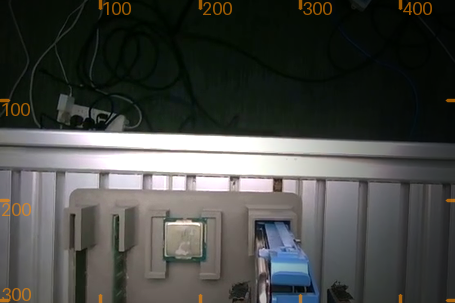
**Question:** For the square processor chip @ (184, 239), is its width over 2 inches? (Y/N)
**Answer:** N

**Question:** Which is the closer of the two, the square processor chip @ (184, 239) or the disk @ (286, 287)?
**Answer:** disk

